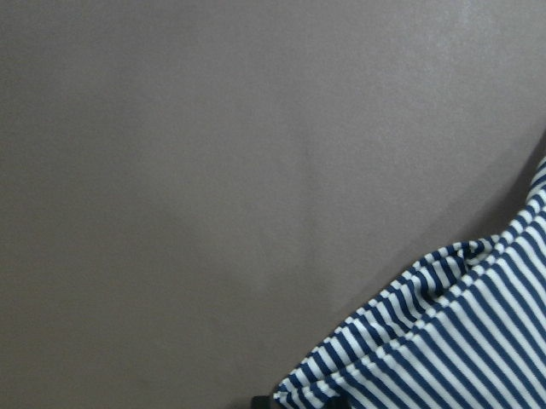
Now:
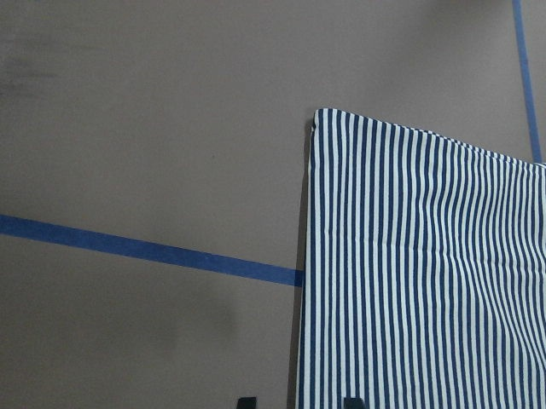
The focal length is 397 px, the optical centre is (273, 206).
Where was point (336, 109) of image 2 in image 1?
out of view
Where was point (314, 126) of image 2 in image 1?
out of view
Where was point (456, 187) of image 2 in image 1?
out of view
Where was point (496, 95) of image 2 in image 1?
out of view
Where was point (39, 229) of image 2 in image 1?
out of view
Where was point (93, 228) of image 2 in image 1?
out of view
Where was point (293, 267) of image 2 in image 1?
out of view
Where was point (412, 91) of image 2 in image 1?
out of view
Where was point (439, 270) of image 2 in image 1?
out of view
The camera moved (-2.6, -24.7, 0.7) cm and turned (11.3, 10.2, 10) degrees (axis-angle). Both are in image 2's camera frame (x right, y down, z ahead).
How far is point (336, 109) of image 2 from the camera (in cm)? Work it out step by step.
Same point in image 1: out of view, so can't triangulate
Estimated depth ≈ 28.2 cm
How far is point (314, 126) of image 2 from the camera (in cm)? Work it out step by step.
Same point in image 1: out of view, so can't triangulate
Estimated depth ≈ 27.7 cm
